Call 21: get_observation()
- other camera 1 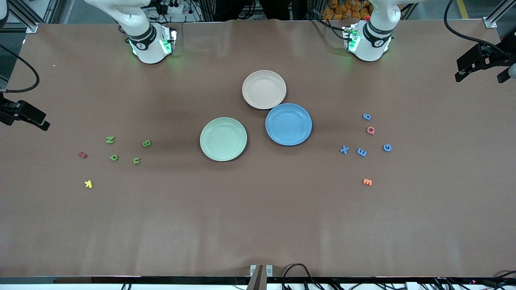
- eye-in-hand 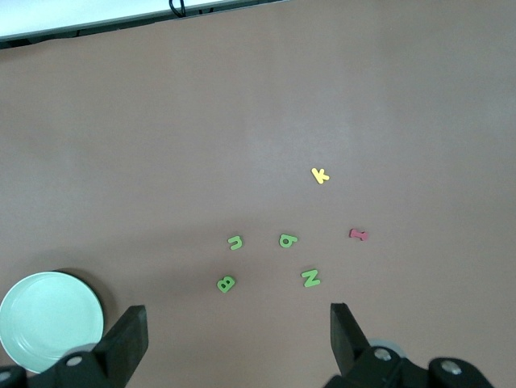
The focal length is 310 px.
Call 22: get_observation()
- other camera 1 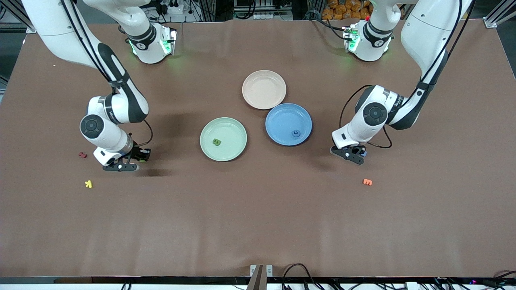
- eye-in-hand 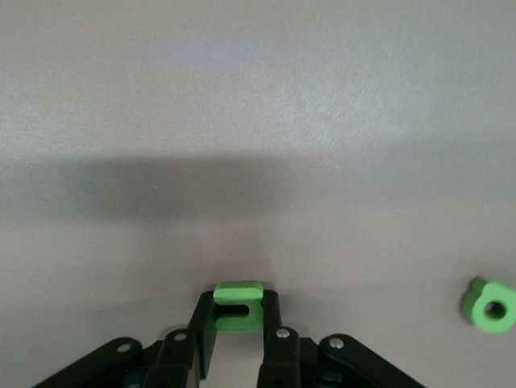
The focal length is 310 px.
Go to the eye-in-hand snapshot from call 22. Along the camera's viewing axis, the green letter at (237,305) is 151 millimeters out.
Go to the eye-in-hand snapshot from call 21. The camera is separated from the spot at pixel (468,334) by 620 millimeters.
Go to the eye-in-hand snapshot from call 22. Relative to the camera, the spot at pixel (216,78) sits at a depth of 140 millimeters.
